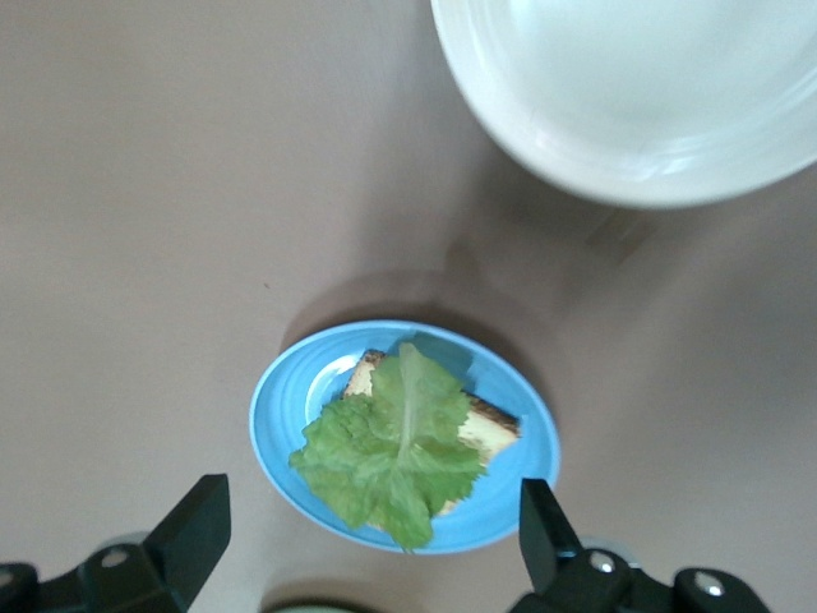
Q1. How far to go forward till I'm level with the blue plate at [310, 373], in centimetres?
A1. ~14.7 cm

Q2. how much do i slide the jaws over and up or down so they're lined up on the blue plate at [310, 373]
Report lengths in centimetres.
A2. 5.1 cm to the left, then 0.2 cm up

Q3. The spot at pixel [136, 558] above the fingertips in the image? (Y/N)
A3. N

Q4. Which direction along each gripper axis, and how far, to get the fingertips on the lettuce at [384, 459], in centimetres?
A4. 0.4 cm to the left, then 4.9 cm down, then 13.6 cm forward

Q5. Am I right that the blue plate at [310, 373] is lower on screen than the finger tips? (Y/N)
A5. N

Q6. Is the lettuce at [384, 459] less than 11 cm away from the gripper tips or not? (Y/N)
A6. N

